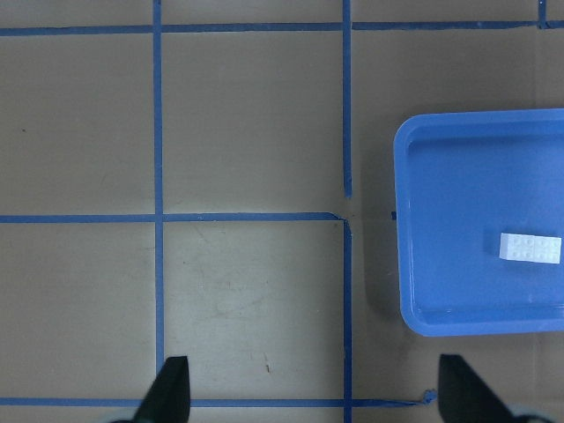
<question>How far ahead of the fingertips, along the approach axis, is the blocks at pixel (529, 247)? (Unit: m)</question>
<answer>About 0.336 meters</answer>
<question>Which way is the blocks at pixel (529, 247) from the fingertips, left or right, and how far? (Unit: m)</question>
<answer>0.287 meters to the right</answer>
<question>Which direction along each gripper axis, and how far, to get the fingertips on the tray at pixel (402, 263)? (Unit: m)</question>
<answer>0.128 meters to the right, 0.038 meters down, 0.324 meters forward</answer>
